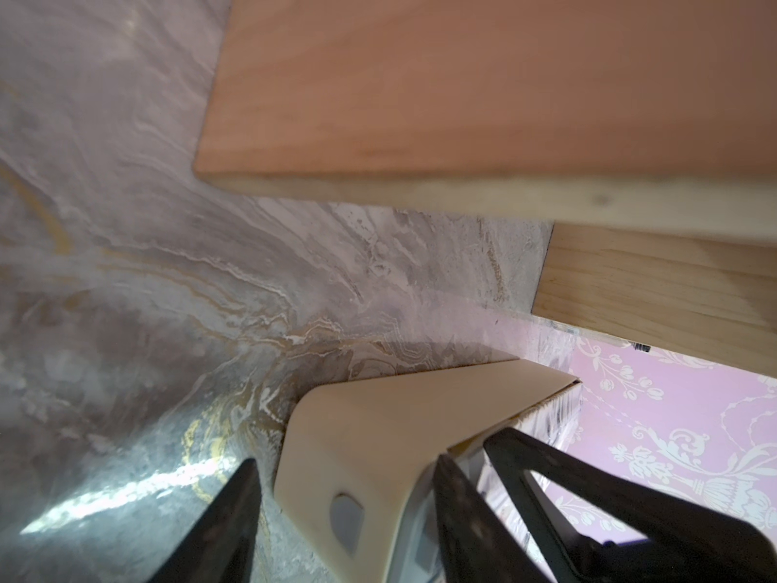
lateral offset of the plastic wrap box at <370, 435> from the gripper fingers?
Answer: 0.8 cm right
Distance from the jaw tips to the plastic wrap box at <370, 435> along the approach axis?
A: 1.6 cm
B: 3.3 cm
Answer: A: 1.6 cm
